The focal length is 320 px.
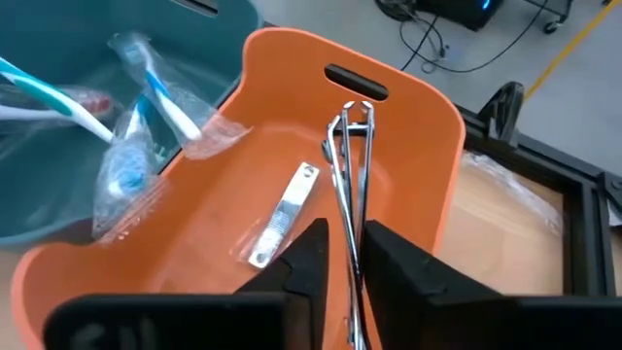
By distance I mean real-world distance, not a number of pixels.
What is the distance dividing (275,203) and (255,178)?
25mm

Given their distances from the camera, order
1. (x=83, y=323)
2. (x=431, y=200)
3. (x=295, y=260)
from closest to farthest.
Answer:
(x=83, y=323), (x=295, y=260), (x=431, y=200)

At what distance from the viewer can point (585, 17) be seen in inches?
89.45

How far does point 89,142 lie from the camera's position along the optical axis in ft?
0.73

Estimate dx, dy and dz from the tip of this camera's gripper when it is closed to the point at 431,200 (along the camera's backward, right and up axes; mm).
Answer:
(-60, 54, 5)

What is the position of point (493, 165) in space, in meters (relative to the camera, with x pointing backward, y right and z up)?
(-0.270, 0.157, 0.009)

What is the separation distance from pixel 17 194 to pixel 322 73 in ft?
0.69

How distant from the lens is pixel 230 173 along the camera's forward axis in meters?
0.23

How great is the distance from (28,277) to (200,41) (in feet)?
0.64

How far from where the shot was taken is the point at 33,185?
0.20 m

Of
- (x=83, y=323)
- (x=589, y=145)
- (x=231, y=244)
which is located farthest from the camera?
(x=589, y=145)

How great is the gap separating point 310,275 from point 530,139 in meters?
0.28

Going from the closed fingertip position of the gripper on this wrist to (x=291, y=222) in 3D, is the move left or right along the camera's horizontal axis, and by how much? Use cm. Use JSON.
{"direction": "left", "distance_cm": 2.5}

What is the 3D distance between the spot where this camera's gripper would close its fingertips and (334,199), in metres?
0.12

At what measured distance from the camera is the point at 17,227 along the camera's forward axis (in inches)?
7.38

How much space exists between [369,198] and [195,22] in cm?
18.6

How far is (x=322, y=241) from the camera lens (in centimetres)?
8.4

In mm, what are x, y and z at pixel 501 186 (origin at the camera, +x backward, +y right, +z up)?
(-264, 159, -8)

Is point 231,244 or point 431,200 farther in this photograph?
point 231,244

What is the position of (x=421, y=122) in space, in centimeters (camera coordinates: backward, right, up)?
(-20.0, 7.0, 3.4)

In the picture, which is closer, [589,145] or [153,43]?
[153,43]

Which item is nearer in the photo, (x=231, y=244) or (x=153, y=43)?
(x=231, y=244)

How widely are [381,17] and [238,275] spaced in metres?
2.06

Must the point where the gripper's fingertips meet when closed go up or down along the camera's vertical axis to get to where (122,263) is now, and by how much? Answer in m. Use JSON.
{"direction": "down", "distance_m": 0.027}

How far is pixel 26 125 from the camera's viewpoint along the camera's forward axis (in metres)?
0.21

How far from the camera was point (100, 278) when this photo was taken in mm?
148

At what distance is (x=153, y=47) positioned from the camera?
0.854 ft
